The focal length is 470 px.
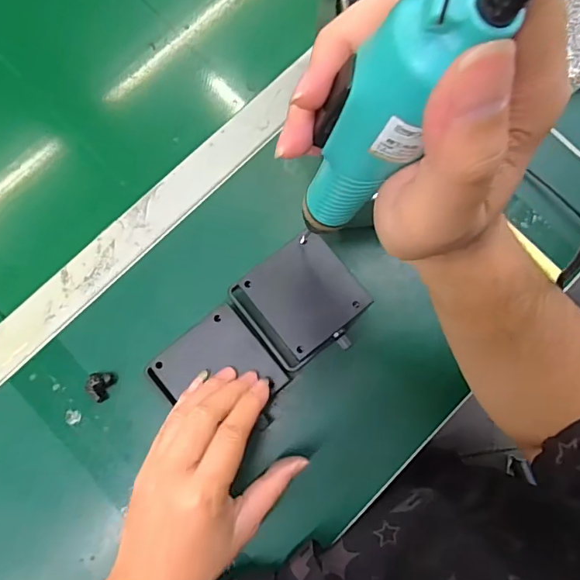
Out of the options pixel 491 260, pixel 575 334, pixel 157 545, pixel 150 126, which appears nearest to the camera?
pixel 491 260

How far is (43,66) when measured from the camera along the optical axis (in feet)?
1.593

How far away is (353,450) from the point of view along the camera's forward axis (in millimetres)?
412

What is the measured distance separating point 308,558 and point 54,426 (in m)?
0.238

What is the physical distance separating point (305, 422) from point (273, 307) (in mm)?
112

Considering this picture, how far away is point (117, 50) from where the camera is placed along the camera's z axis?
504 millimetres

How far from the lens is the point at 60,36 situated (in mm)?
483

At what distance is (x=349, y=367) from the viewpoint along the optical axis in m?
0.424

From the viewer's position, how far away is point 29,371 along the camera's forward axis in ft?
1.353

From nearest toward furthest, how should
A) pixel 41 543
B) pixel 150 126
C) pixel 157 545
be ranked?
pixel 157 545
pixel 41 543
pixel 150 126

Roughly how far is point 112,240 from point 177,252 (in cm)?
6.0

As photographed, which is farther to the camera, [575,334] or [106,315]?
[106,315]

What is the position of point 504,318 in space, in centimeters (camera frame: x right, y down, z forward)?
(11.4, 1.5, 24.6)

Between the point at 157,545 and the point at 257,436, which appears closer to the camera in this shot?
the point at 157,545

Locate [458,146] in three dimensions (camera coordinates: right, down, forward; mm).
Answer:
(48, -41, 134)

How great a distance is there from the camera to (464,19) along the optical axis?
125 millimetres

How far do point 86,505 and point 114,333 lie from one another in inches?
5.85

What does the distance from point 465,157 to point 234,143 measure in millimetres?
347

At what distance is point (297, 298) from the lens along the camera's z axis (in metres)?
0.389

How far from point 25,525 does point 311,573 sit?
0.823 ft

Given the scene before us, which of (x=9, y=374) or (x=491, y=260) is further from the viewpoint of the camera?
(x=9, y=374)

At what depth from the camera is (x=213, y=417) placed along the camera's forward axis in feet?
1.066

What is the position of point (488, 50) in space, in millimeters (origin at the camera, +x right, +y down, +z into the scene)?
(50, -60, 117)
